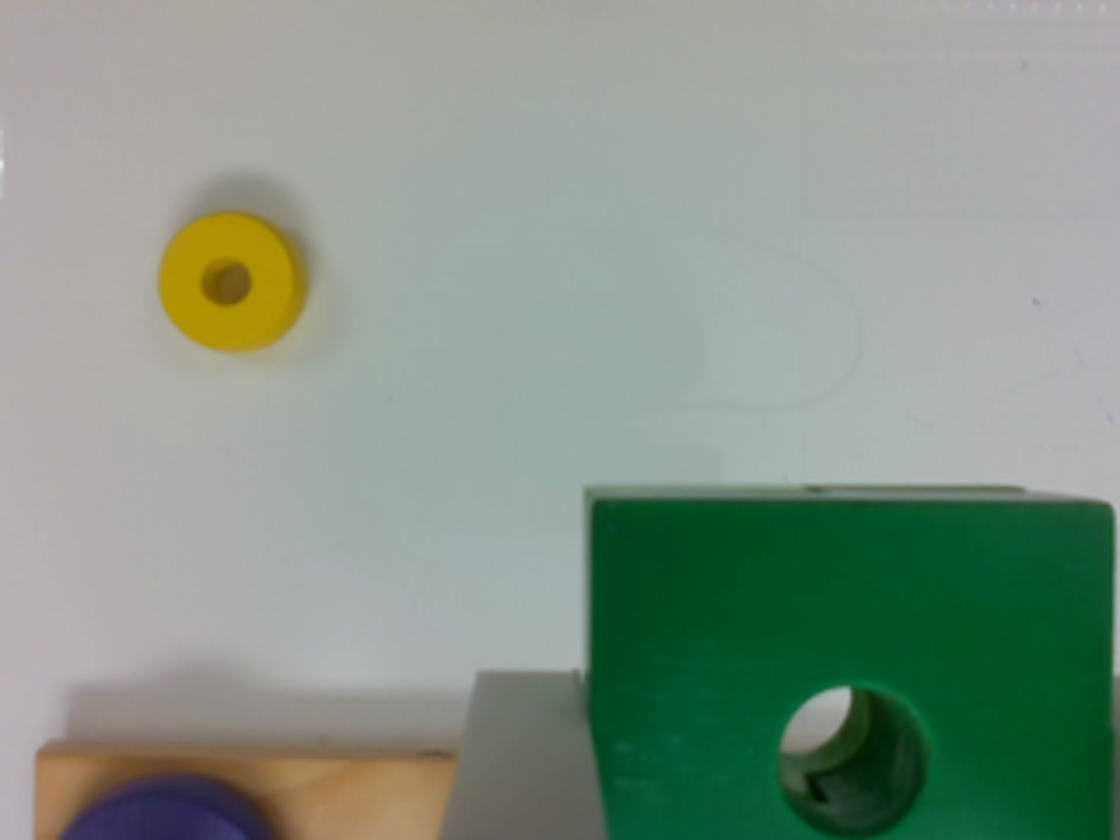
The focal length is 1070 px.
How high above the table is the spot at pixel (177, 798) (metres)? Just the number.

0.037

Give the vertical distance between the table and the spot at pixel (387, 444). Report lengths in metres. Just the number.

0.000

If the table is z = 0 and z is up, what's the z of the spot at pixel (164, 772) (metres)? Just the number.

0.018

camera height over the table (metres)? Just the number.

0.380

